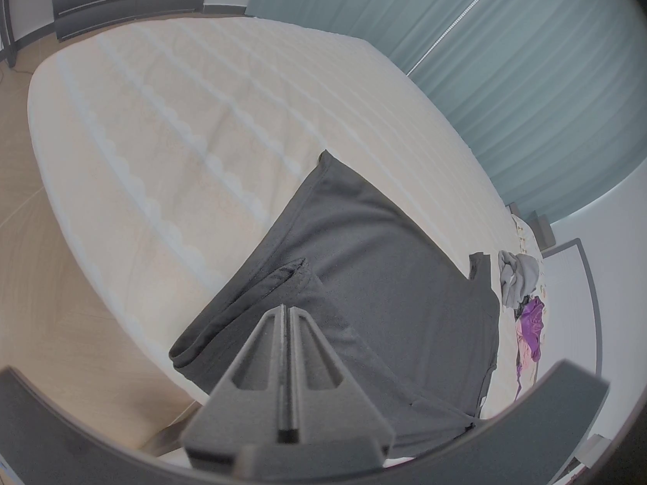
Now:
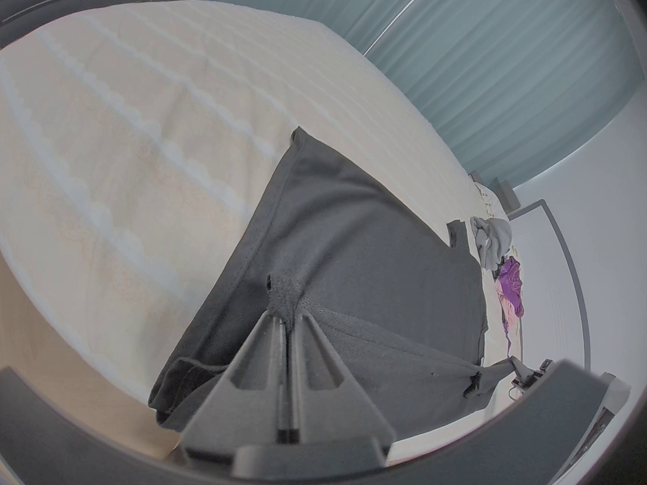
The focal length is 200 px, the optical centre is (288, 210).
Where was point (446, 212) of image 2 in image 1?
[472, 243]
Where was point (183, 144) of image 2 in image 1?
[223, 158]
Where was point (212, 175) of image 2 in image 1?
[244, 187]
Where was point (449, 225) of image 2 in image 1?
[471, 257]
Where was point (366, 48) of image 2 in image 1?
[411, 66]
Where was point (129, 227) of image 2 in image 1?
[173, 221]
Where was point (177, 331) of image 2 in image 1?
[196, 307]
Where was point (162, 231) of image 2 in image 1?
[198, 228]
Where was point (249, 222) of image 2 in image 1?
[270, 229]
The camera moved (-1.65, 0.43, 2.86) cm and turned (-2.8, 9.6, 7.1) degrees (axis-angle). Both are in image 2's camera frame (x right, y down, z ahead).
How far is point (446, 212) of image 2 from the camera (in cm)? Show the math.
Match in image 1: (472, 243)
Lens distortion: too large to triangulate
Depth ≈ 43.9 cm
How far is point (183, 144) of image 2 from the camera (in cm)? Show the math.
Match in image 1: (223, 158)
Lens distortion: too large to triangulate
Depth ≈ 15.9 cm
